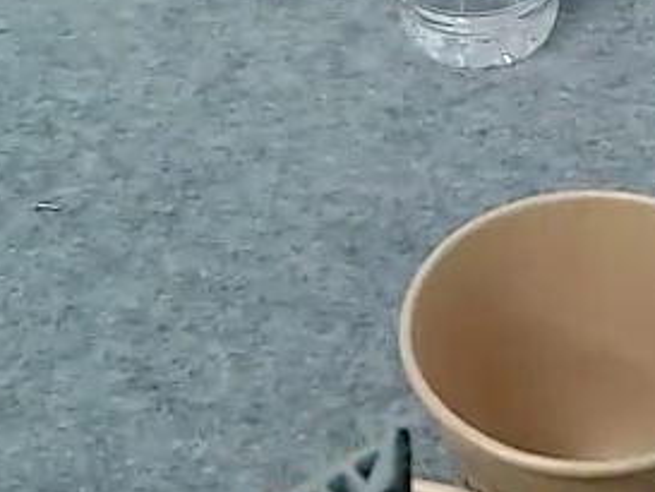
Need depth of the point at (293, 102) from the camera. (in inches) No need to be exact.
15 in
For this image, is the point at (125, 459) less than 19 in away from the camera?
yes
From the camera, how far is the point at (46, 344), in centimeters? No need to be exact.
31 cm
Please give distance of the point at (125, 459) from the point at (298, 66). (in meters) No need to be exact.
0.18 m
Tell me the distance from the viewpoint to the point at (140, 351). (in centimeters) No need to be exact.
30 cm
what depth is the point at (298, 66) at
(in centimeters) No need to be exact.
40 cm
